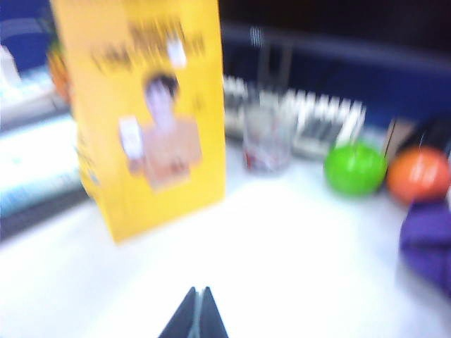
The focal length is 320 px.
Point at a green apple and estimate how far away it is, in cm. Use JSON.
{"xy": [354, 167], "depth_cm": 41.7}
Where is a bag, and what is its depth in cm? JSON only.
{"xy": [144, 105], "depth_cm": 30.4}
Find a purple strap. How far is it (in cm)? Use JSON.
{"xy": [430, 243], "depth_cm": 32.0}
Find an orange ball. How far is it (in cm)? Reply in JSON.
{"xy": [420, 175], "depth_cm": 39.9}
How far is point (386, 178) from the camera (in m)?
0.443
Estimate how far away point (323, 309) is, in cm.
31.3
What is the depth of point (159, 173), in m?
0.349
